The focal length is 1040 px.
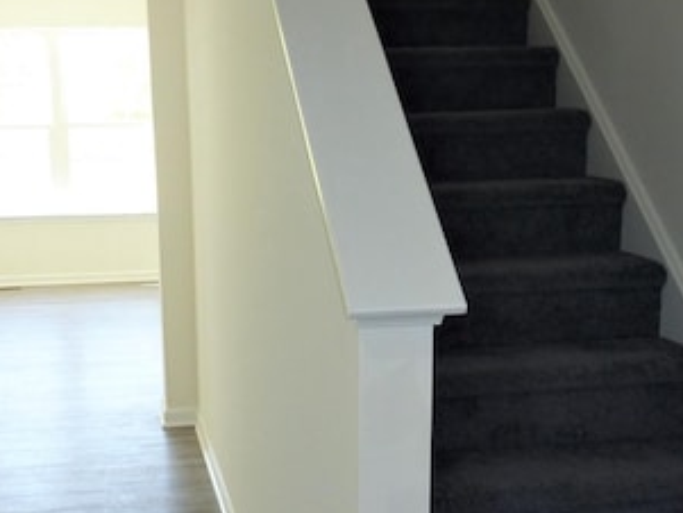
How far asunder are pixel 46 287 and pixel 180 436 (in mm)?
4160

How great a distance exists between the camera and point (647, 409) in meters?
2.48

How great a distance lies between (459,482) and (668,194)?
0.96 metres

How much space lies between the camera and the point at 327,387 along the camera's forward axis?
1800 millimetres

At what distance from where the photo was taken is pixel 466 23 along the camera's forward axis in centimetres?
335

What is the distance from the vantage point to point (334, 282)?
166cm

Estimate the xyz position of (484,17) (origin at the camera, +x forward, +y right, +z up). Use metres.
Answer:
(3.37, 0.45, 0.75)

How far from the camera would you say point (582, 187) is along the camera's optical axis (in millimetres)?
2838

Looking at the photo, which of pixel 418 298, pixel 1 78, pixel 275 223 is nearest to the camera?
pixel 418 298

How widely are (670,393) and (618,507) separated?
360mm

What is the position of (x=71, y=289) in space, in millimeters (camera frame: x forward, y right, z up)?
(8217, -2142, -265)

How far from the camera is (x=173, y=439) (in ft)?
14.8

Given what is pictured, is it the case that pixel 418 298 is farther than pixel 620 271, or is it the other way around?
pixel 620 271

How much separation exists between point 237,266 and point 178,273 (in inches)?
63.2

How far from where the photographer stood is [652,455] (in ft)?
7.82

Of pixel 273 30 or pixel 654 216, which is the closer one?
pixel 273 30

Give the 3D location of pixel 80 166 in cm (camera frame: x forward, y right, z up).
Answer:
(860, -215, 73)

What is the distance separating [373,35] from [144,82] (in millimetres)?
6872

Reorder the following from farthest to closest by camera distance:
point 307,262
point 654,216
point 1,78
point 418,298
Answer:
1. point 1,78
2. point 654,216
3. point 307,262
4. point 418,298

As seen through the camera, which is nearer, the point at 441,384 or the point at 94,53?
the point at 441,384

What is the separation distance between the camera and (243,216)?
9.36 feet

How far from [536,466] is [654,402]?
14.5 inches

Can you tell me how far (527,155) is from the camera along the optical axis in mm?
3014
